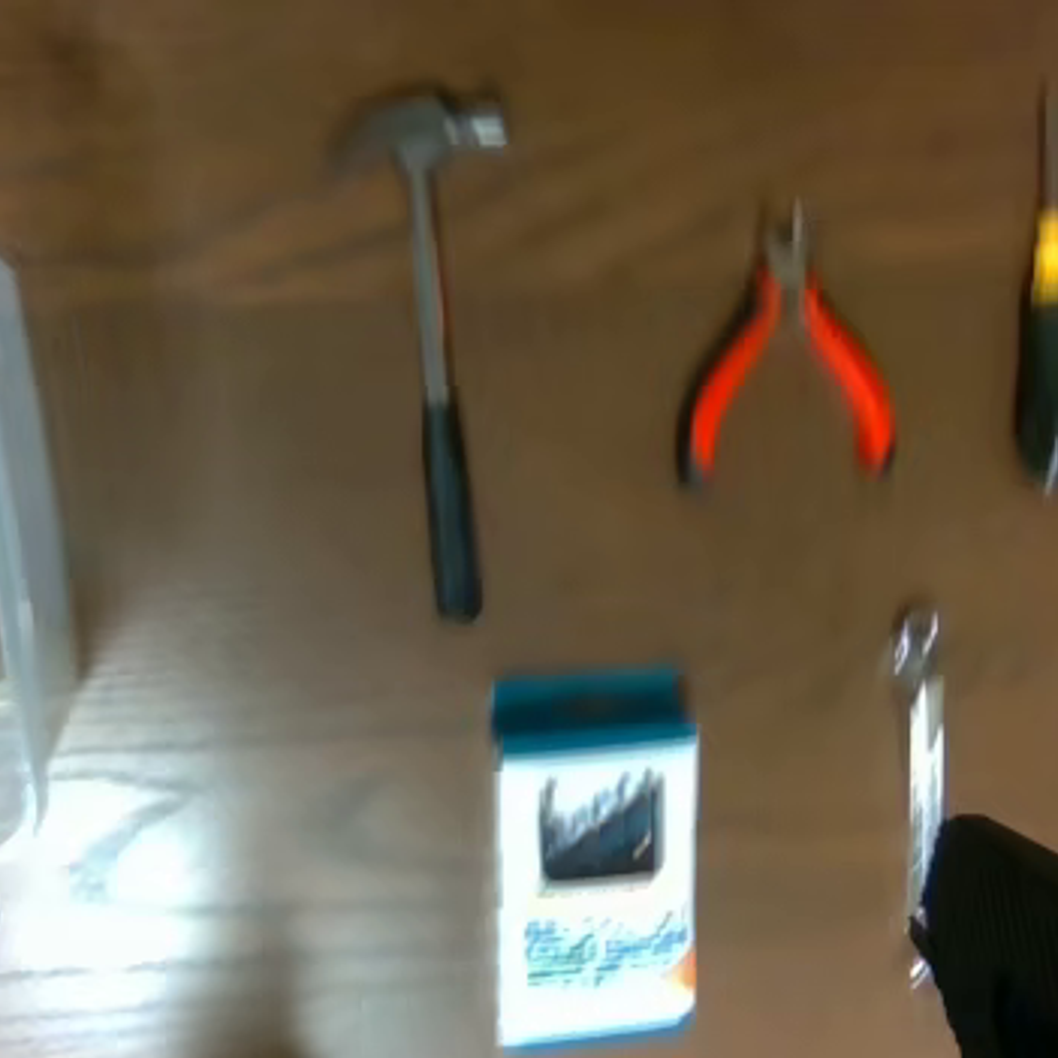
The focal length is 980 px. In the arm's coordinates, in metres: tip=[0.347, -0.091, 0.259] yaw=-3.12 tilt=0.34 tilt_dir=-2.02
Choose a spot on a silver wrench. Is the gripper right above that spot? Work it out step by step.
Silver wrench: at (914, 643)
Where the gripper would land: (331, 541)
Error right in the image ≈ 0.236 m
Error up in the image ≈ -0.044 m
Image right, in the arm's axes = (cos(yaw), sin(yaw)) = (cos(-3.12), sin(-3.12)) = (-1.000, -0.022)
Image up, in the arm's axes = (-sin(yaw), cos(yaw)) = (0.022, -1.000)
Move = error right × image right + error up × image up = 0.236 × (-1.000, -0.022) + (-0.044) × (0.022, -1.000) = (-0.237, 0.039) m
New position = tip + move = (0.347, -0.091) + (-0.237, 0.039) = (0.110, -0.052) m
Length of the move = √((-0.237)² + 0.039²) = 0.240 m
Lined up (within 0.02 m)? 0.240 ≥ 0.02, so no
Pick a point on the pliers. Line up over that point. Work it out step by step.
Pliers: at (788, 296)
Where the gripper would land: (331, 541)
Error right in the image ≈ 0.171 m
Error up in the image ≈ 0.092 m
Image right, in the arm's axes = (cos(yaw), sin(yaw)) = (cos(-3.12), sin(-3.12)) = (-1.000, -0.022)
Image up, in the arm's axes = (-sin(yaw), cos(yaw)) = (0.022, -1.000)
Move = error right × image right + error up × image up = 0.171 × (-1.000, -0.022) + 0.092 × (0.022, -1.000) = (-0.169, -0.096) m
New position = tip + move = (0.347, -0.091) + (-0.169, -0.096) = (0.178, -0.187) m
Length of the move = √((-0.169)² + (-0.096)²) = 0.194 m
Lined up already (within 0.02 m)? 0.194 ≥ 0.02, so no
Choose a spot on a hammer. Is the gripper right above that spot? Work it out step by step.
Hammer: at (417, 125)
Where the gripper would land: (331, 541)
Error right in the image ≈ 0.030 m
Error up in the image ≈ 0.146 m
Image right, in the arm's axes = (cos(yaw), sin(yaw)) = (cos(-3.12), sin(-3.12)) = (-1.000, -0.022)
Image up, in the arm's axes = (-sin(yaw), cos(yaw)) = (0.022, -1.000)
Move = error right × image right + error up × image up = 0.030 × (-1.000, -0.022) + 0.146 × (0.022, -1.000) = (-0.027, -0.147) m
New position = tip + move = (0.347, -0.091) + (-0.027, -0.147) = (0.320, -0.238) m
Length of the move = √((-0.027)² + (-0.147)²) = 0.149 m
Lined up (within 0.02 m)? 0.149 ≥ 0.02, so no
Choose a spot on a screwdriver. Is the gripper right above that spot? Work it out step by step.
Screwdriver: at (1047, 420)
Where the gripper would land: (331, 541)
Error right in the image ≈ 0.276 m
Error up in the image ≈ 0.047 m
Image right, in the arm's axes = (cos(yaw), sin(yaw)) = (cos(-3.12), sin(-3.12)) = (-1.000, -0.022)
Image up, in the arm's axes = (-sin(yaw), cos(yaw)) = (0.022, -1.000)
Move = error right × image right + error up × image up = 0.276 × (-1.000, -0.022) + 0.047 × (0.022, -1.000) = (-0.275, -0.053) m
New position = tip + move = (0.347, -0.091) + (-0.275, -0.053) = (0.072, -0.144) m
Length of the move = √((-0.275)² + (-0.053)²) = 0.280 m
Lined up (within 0.02 m)? 0.280 ≥ 0.02, so no
